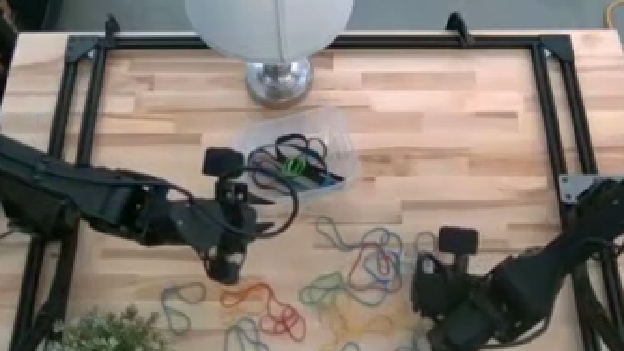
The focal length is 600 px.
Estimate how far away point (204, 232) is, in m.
0.705
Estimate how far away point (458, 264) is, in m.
0.875
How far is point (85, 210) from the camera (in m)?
0.701
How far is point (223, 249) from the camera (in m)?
0.837
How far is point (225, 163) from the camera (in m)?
0.816
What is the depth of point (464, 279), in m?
0.820
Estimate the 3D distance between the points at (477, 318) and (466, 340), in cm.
3.3
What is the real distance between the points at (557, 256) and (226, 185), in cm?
43.5
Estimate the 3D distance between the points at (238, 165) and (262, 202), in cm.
8.4
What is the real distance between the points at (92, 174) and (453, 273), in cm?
50.4
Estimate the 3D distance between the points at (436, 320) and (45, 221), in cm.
59.6
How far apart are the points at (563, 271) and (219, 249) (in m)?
0.442
